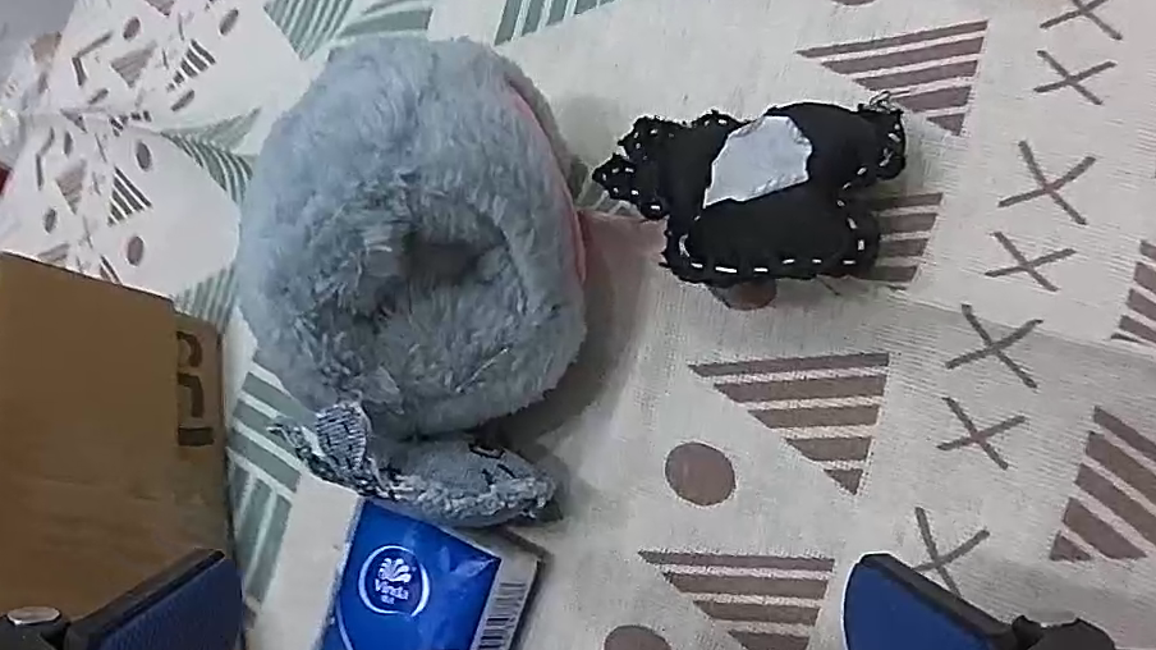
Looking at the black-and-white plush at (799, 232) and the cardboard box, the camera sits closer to the black-and-white plush.
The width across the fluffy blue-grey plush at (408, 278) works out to 0.074 m.
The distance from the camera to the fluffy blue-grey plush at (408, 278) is 0.198 m.
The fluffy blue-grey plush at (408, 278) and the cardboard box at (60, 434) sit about 0.152 m from each other.
